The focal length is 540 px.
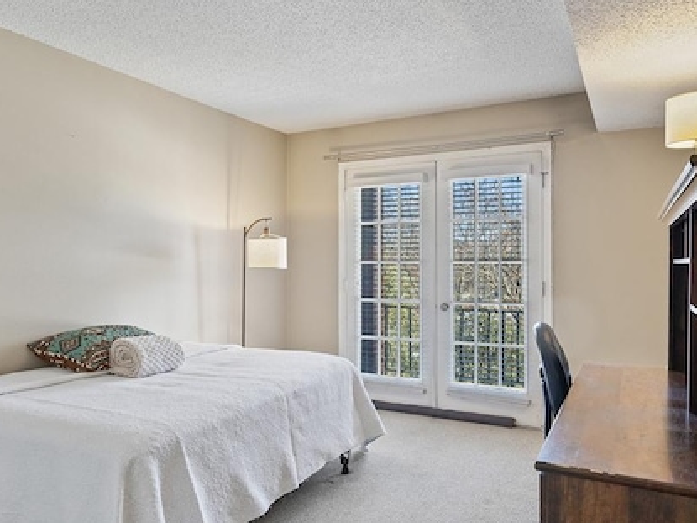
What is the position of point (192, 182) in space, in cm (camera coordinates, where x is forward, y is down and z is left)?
(408, -60, 119)

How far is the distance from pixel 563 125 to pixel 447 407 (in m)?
2.37

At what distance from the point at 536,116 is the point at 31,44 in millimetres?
3403

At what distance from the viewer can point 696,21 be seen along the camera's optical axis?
7.34 ft

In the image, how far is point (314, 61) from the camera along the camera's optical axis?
3.29 metres

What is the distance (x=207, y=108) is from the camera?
166 inches

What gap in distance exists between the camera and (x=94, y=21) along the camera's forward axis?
275cm

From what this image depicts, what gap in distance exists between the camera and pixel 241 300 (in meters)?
4.59

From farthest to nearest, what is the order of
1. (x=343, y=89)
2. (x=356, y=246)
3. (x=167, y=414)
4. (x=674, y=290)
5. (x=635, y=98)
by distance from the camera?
(x=356, y=246), (x=343, y=89), (x=635, y=98), (x=674, y=290), (x=167, y=414)

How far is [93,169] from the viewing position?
3326 millimetres

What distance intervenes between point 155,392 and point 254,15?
1.87 metres

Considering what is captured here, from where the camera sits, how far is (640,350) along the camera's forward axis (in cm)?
386

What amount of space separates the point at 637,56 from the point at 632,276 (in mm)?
1794

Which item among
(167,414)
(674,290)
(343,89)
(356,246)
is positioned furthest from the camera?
(356,246)

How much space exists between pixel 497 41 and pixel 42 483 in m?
3.00

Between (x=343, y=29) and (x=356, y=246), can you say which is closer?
(x=343, y=29)

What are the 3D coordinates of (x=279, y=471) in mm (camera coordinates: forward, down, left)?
(2516, 993, 327)

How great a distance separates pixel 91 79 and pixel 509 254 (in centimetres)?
317

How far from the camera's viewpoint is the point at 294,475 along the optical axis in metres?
2.60

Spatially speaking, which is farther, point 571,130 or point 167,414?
point 571,130

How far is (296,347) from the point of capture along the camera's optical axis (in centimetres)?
510

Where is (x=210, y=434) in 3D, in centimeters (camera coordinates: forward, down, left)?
(212, 69, 55)

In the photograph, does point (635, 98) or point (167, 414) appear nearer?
point (167, 414)
